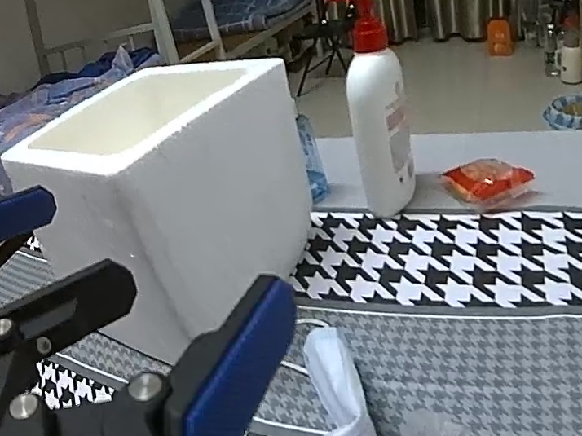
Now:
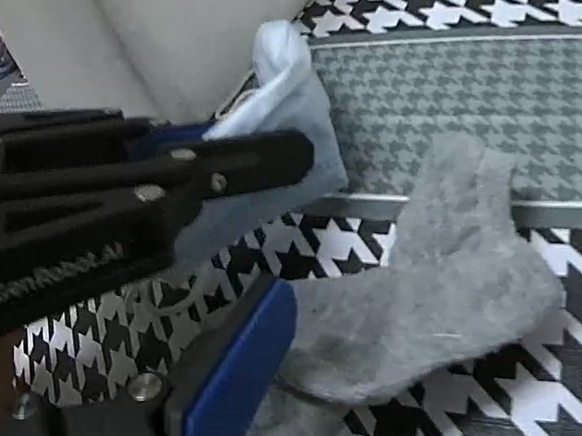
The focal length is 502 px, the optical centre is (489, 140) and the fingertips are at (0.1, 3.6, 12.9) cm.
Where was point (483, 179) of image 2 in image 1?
out of view
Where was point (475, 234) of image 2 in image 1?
out of view
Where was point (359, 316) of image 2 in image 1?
out of view
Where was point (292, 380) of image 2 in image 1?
out of view
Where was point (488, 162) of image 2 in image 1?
[446, 432]
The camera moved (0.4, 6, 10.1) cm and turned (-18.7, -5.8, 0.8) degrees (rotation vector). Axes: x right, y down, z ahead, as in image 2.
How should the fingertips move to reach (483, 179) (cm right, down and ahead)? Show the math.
Match in image 1: out of view, so can't triangulate
Depth ~ 14.5 cm
Right of the camera = (x - centre x) * depth / focal length = (483 - 489) * 14.5 / 502 = -0.2 cm
Down from the camera = (y - centre y) * depth / focal length = (179 - 140) * 14.5 / 502 = 1.1 cm
Offset = (right, down, depth) - fingertips = (-0.2, 1.1, 14.5) - (0.1, 3.6, 12.9) = (-0.3, -2.5, 1.6) cm
Would the fingertips close on that exact spot? no
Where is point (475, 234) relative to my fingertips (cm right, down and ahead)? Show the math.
Match in image 1: out of view, so can't triangulate
Depth ~ 13.5 cm
Right of the camera = (x - centre x) * depth / focal length = (475 - 489) * 13.5 / 502 = -0.4 cm
Down from the camera = (y - centre y) * depth / focal length = (234 - 140) * 13.5 / 502 = 2.5 cm
Offset = (right, down, depth) - fingertips = (-0.4, 2.5, 13.5) - (0.1, 3.6, 12.9) = (-0.5, -1.1, 0.6) cm
Would the fingertips close on that exact spot? maybe
